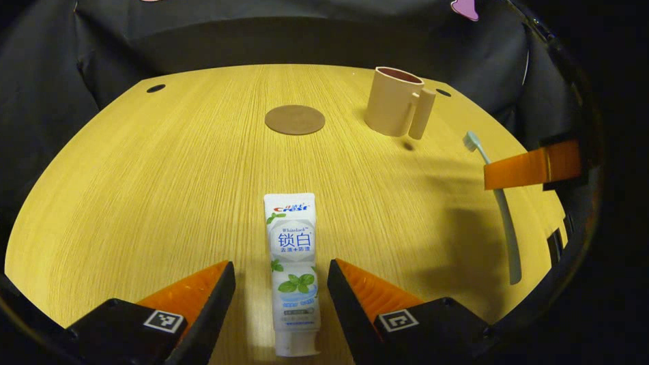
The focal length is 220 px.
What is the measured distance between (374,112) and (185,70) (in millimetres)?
554

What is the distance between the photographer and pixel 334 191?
0.726ft

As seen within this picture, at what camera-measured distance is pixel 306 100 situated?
0.361 metres

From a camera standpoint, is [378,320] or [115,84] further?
[115,84]

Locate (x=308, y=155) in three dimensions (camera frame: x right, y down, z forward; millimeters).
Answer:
(-18, -36, 255)

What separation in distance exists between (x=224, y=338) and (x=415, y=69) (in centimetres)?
82.3

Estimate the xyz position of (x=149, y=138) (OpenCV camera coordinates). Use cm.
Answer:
(-25.6, -7.6, 24.3)

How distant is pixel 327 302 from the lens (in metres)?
0.144

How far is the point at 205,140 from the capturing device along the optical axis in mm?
253

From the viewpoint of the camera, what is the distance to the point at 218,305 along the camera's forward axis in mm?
89

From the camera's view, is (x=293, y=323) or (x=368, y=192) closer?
(x=293, y=323)

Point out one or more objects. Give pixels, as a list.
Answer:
- toothpaste (294, 269)

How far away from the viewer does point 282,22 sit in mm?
420

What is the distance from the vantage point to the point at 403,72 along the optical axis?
279 mm

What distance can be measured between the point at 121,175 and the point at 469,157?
0.513 m

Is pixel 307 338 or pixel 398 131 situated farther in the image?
pixel 398 131

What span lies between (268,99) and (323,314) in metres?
0.364

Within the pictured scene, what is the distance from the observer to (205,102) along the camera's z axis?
32.9 cm
